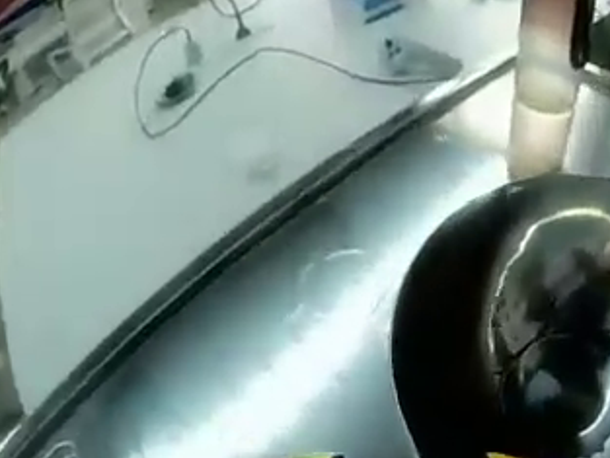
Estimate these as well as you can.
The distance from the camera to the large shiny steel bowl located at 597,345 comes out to 17.1 centimeters.
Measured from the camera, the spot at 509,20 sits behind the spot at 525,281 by 50.8 centimeters.
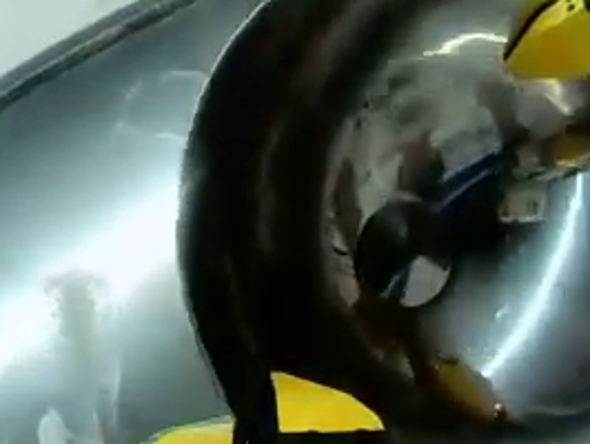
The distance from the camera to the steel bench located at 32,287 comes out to 22.9 centimeters.
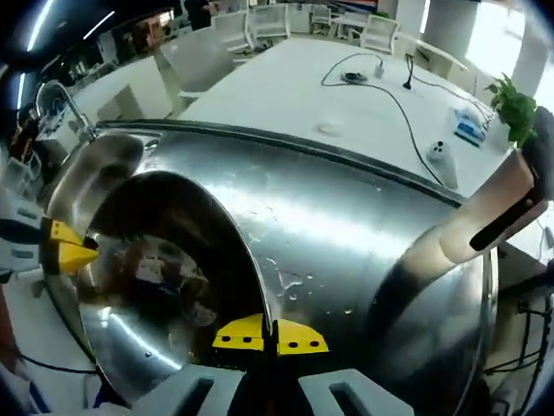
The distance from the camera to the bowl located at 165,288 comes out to 15.0 centimeters.
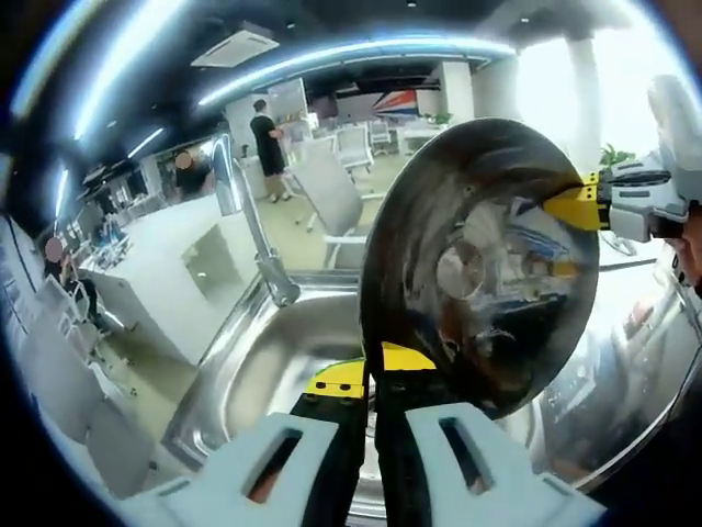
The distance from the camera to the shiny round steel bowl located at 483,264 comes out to 13.9 centimeters.
